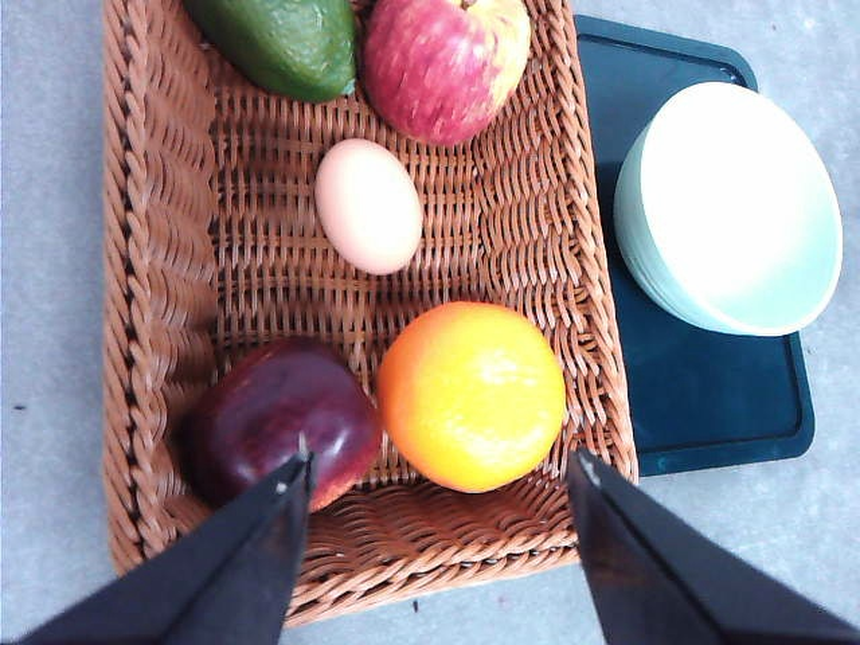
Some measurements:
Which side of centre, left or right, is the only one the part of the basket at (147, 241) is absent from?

Right.

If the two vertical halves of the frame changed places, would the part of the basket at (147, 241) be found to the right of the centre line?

Yes.

